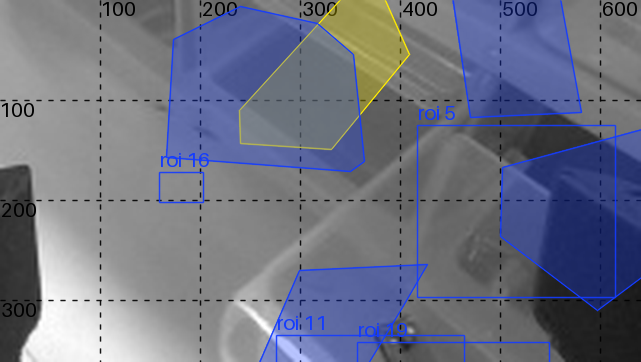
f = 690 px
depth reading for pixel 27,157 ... 0.28 m
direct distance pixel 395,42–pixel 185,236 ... 0.12 m
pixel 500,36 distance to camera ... 0.17 m
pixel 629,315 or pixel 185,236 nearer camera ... Pixel 629,315
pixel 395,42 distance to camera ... 0.19 m
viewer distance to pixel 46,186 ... 0.27 m
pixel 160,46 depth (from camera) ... 0.29 m
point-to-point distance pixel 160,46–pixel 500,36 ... 0.17 m
